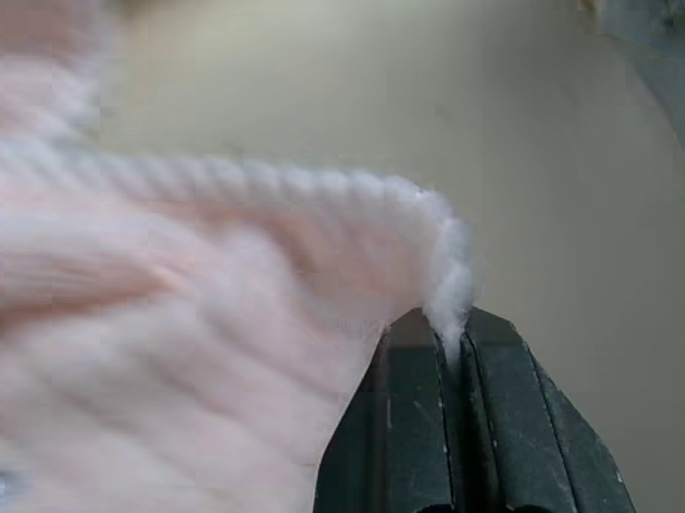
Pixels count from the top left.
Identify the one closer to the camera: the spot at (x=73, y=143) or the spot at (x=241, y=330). spot at (x=241, y=330)
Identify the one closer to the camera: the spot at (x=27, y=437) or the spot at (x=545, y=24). spot at (x=27, y=437)
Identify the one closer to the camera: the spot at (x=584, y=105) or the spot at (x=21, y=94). spot at (x=584, y=105)
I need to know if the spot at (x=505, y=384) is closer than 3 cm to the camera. No.
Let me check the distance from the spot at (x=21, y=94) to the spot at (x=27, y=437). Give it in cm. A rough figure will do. 13
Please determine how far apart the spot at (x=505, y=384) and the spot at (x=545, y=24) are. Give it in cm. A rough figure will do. 16
